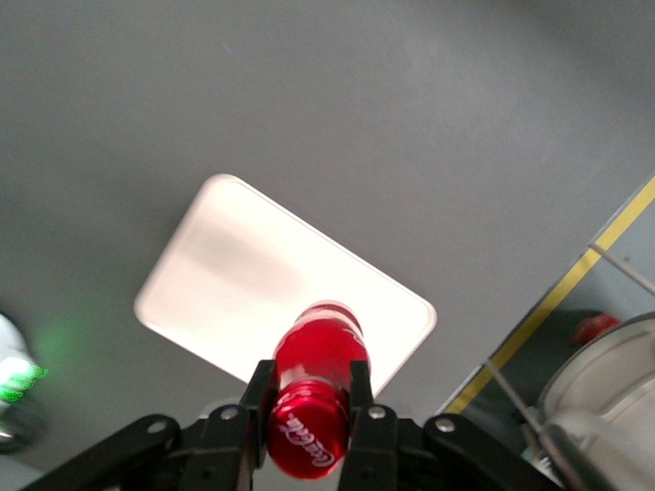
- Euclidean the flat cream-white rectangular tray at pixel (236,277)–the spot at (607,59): 557 mm
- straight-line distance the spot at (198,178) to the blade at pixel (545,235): Not in this picture
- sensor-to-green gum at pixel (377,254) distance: Not in the image
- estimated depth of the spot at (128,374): 599 mm
